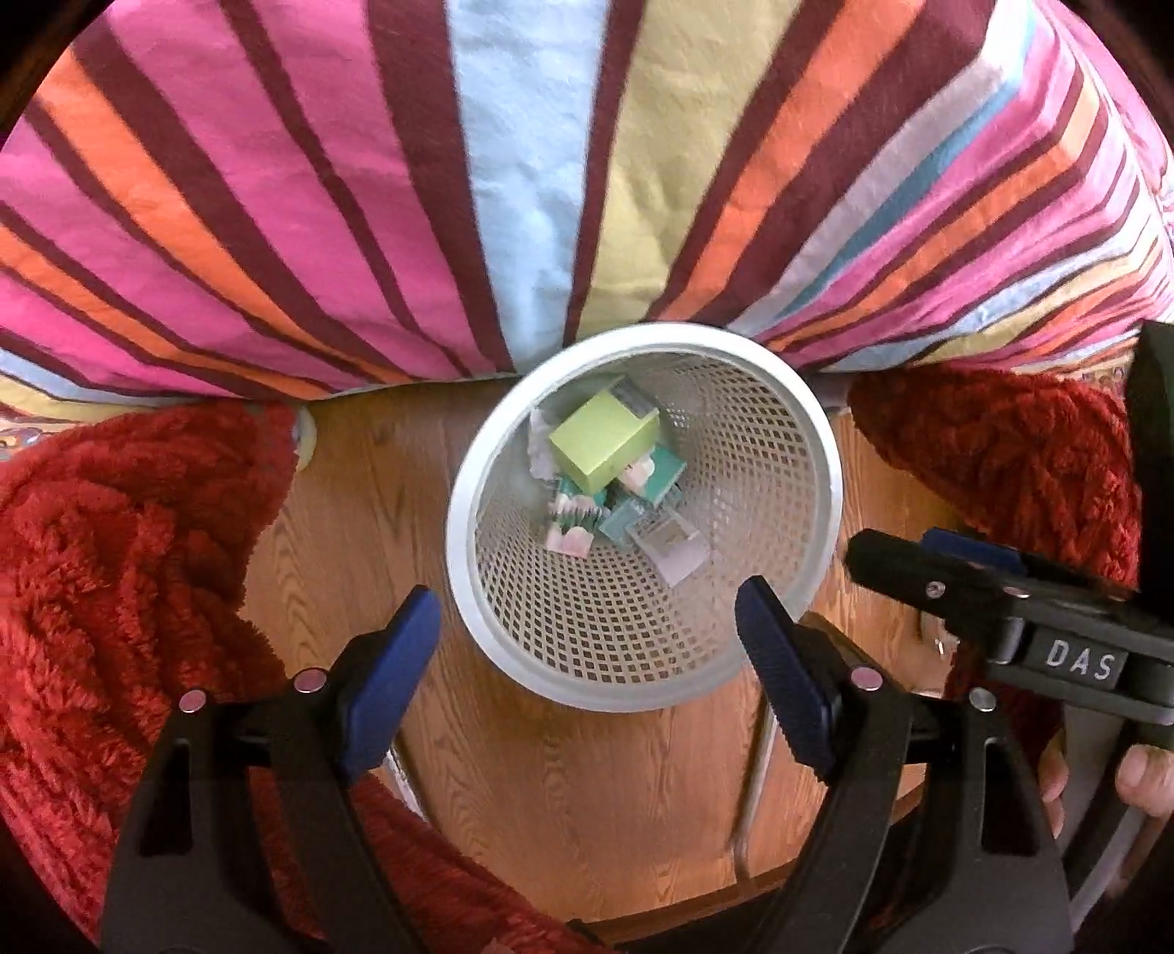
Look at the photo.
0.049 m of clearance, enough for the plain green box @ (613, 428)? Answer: No
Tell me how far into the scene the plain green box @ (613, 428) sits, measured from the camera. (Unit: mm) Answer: Somewhere near 366 mm.
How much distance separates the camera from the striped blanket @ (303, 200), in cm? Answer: 8.2 cm, roughly.
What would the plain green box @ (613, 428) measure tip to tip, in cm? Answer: Around 9.4 cm long.
